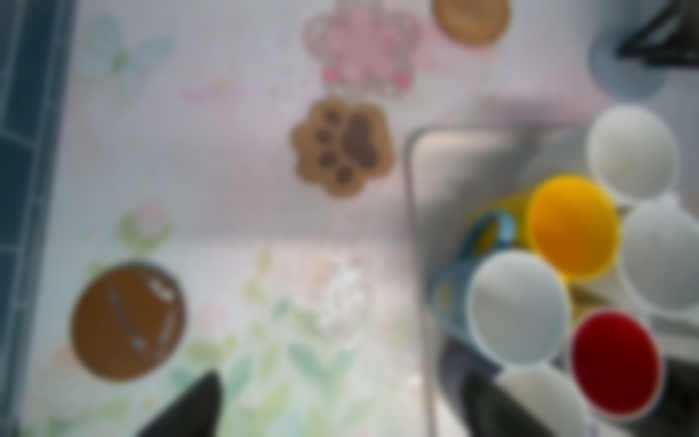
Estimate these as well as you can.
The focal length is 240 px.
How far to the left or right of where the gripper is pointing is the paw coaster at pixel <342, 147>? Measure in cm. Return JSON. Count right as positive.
{"right_cm": 0.5}
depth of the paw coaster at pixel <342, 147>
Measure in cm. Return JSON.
{"value_cm": 30.2}
